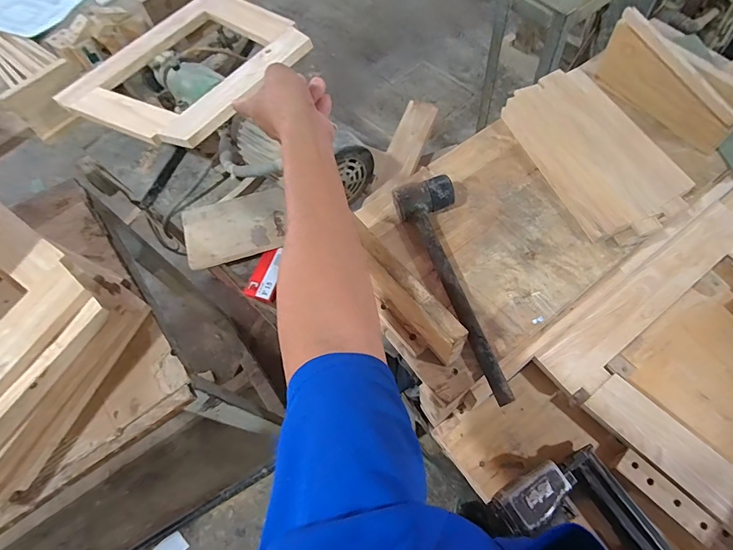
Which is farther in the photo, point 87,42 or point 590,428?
point 87,42

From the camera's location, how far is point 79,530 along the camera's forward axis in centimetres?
137.1

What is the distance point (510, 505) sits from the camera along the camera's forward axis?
49.1 centimetres

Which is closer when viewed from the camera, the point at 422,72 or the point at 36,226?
the point at 36,226

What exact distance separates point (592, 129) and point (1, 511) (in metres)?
1.107

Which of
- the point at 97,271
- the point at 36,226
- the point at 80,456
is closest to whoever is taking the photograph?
the point at 80,456

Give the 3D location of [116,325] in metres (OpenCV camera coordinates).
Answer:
(-0.418, 0.087, 0.740)

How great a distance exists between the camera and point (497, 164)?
637 mm

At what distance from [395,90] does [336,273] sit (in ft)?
6.882

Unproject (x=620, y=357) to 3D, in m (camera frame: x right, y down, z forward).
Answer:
(0.409, 0.133, 0.607)

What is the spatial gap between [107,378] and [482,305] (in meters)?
0.679

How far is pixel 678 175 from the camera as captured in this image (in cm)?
54.5

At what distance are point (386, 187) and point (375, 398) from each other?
73.4cm

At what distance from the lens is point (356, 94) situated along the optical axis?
239.2 cm

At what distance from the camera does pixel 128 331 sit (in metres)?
0.782

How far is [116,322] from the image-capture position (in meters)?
0.736

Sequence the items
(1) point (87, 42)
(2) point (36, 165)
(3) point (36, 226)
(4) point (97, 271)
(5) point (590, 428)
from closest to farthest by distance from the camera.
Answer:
(5) point (590, 428)
(4) point (97, 271)
(3) point (36, 226)
(1) point (87, 42)
(2) point (36, 165)

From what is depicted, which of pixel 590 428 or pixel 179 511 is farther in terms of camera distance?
pixel 179 511

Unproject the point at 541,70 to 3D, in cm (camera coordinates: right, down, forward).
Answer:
(50.7, -58.1, 114.1)

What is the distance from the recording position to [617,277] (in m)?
0.584

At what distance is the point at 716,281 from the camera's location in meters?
0.640

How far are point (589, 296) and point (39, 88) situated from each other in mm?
1299

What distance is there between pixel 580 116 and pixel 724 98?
0.189m
